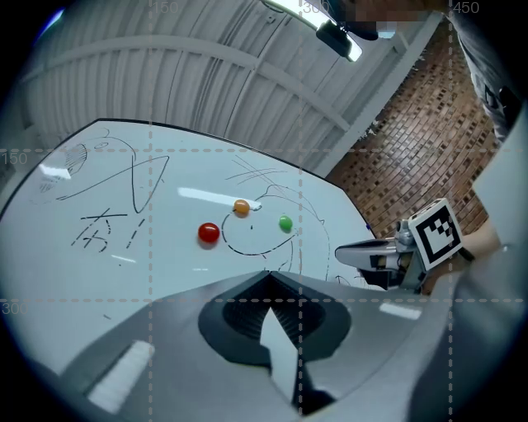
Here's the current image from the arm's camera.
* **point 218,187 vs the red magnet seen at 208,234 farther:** point 218,187
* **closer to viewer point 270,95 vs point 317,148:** point 270,95
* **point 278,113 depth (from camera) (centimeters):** 126
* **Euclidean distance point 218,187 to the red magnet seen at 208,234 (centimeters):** 11
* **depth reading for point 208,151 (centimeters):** 29
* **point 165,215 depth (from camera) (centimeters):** 15
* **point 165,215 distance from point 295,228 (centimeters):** 23
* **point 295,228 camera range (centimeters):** 26
